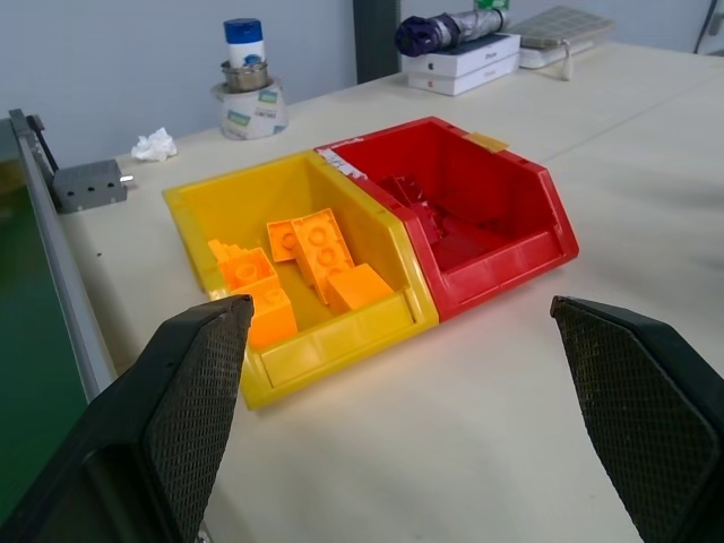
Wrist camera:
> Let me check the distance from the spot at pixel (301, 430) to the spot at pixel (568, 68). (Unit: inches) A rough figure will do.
27 in
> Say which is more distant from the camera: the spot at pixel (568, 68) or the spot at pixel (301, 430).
the spot at pixel (568, 68)
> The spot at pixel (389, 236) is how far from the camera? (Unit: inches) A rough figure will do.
10 in
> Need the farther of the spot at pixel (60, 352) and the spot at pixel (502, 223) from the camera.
the spot at pixel (502, 223)
